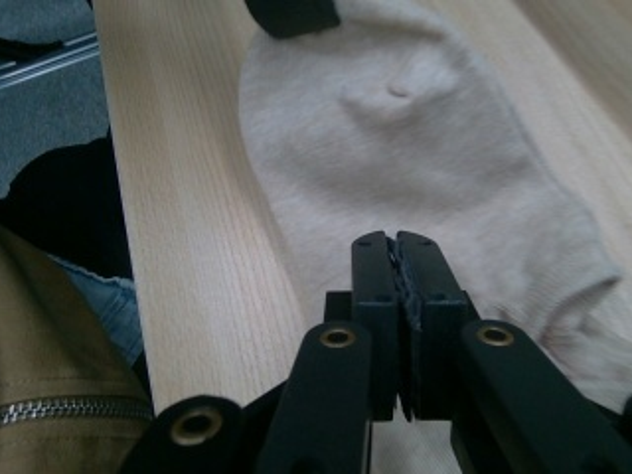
Given pixel column 83, row 79 and pixel column 194, row 228, the farther one from the lens is pixel column 83, row 79.
Given pixel column 137, row 427 and pixel column 474, row 241, the farther one from the lens is pixel column 137, row 427.
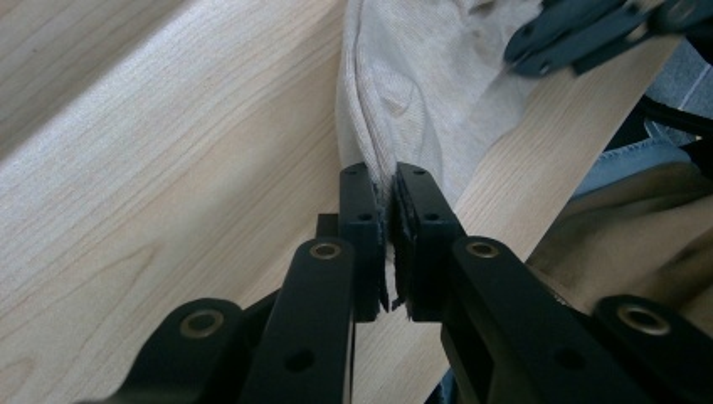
Given pixel column 602, row 187 and pixel column 54, row 135, the farther one from the lens is pixel column 602, row 187.
Given pixel column 591, row 54 and pixel column 174, row 342, the farther one from the lens is pixel column 591, row 54.
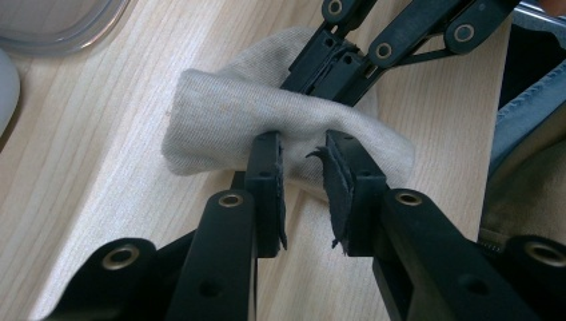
Given pixel column 438, row 158 and pixel column 211, row 123, the farther one from the lens is pixel column 438, row 158.
Given pixel column 182, row 54 and pixel column 279, row 222, the farther one from the lens is pixel column 182, row 54.
